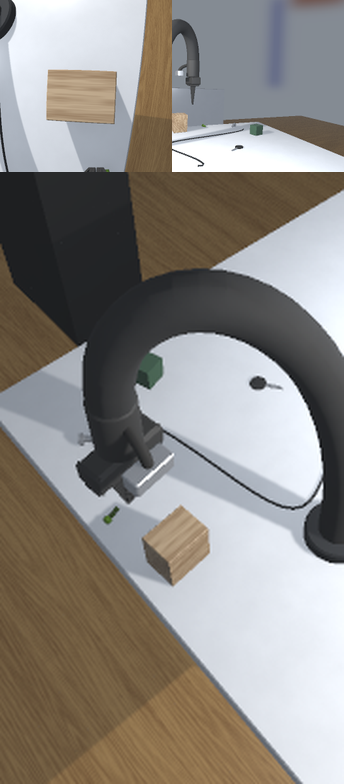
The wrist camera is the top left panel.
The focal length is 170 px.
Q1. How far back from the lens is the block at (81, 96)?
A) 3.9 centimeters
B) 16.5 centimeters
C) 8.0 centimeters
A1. B

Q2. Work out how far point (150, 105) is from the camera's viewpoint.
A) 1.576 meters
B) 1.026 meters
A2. B

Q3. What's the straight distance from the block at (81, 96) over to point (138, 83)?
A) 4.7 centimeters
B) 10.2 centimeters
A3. B

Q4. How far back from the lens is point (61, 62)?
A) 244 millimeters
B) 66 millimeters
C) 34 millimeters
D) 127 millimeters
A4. A

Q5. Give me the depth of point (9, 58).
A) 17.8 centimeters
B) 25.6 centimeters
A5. B

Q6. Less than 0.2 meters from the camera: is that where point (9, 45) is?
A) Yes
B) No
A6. B

